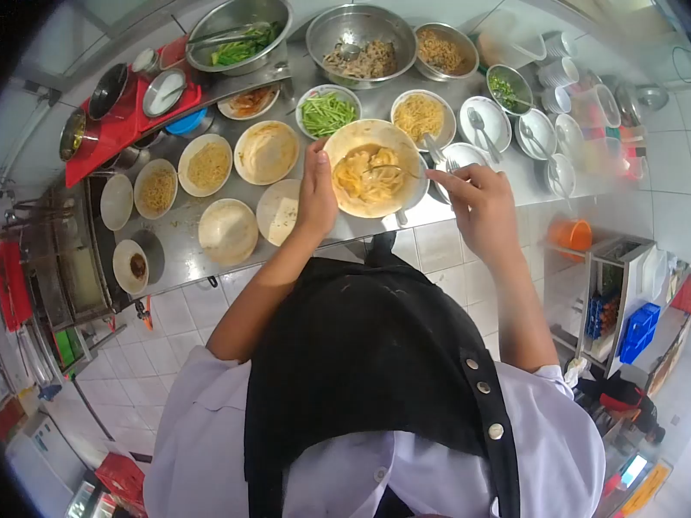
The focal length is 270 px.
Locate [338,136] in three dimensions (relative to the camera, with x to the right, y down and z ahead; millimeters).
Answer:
(-13, -185, 371)

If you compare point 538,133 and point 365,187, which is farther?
point 538,133

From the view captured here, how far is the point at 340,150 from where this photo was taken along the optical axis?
1.311 feet

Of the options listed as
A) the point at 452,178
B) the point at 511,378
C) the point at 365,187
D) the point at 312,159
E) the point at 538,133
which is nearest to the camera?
the point at 511,378

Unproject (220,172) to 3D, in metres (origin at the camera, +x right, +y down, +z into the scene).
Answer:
(-0.304, -0.209, 0.566)

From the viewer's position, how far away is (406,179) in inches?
16.45

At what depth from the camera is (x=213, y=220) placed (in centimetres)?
58.3

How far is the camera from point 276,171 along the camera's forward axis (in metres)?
0.616

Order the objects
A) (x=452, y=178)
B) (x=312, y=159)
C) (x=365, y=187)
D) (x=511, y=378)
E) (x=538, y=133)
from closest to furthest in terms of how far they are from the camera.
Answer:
(x=511, y=378) → (x=452, y=178) → (x=312, y=159) → (x=365, y=187) → (x=538, y=133)

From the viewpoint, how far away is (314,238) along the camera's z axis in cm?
39.6

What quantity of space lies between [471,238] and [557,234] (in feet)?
6.233

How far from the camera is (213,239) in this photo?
23.43 inches

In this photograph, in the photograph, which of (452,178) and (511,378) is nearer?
(511,378)

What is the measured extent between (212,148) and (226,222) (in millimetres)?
193

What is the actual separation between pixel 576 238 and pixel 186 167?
2.172 metres

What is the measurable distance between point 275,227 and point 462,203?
0.448m

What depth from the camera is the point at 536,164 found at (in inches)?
25.37

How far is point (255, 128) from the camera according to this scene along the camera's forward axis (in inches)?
21.61

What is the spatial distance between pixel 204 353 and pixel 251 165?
43.9 cm

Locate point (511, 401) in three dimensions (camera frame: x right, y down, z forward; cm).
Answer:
(15.6, 13.7, 19.1)

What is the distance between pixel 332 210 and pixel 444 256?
1.317 m

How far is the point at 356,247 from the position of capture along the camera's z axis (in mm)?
1485
